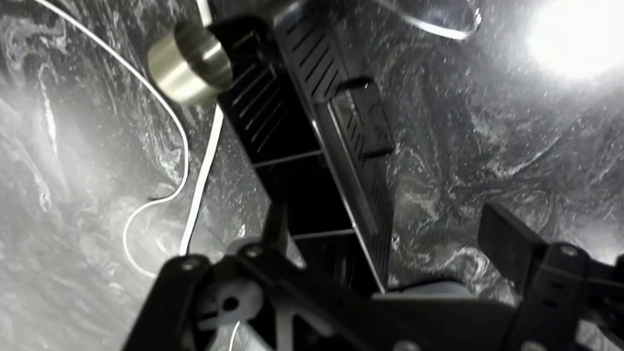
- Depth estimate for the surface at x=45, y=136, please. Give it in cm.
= 45.7
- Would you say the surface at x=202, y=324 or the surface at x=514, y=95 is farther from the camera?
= surface at x=514, y=95
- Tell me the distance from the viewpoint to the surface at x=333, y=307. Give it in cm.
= 8.4
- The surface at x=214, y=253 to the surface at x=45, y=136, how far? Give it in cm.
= 26.4
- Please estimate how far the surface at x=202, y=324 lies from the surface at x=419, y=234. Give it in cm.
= 34.3
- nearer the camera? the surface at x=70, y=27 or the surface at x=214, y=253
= surface at x=70, y=27
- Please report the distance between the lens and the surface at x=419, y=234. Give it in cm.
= 41.5
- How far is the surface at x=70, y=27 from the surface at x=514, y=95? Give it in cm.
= 42.3
